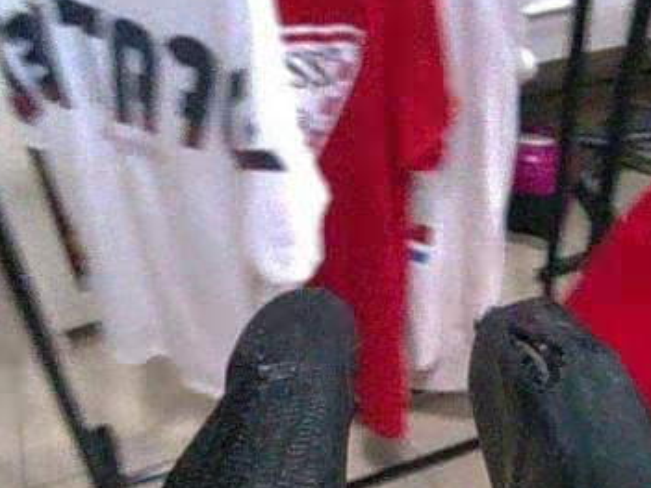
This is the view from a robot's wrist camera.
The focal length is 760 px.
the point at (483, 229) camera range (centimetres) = 82
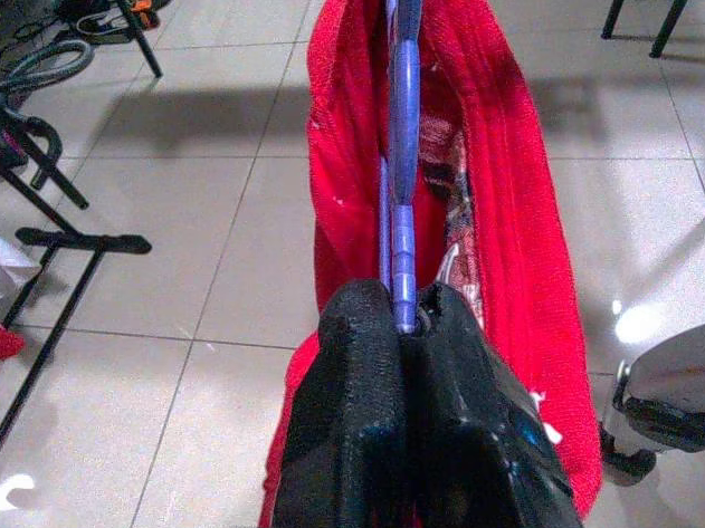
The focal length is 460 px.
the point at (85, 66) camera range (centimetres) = 154
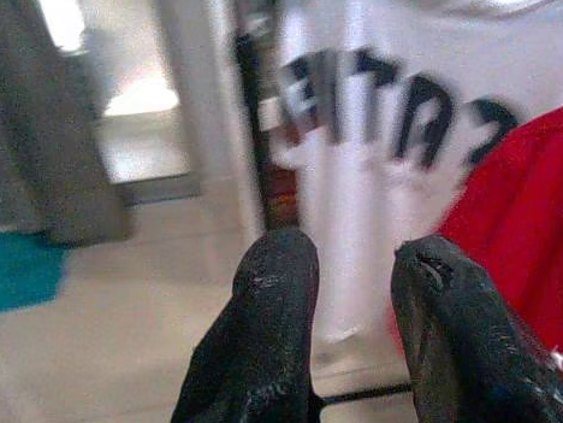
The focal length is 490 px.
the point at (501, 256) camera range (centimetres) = 31
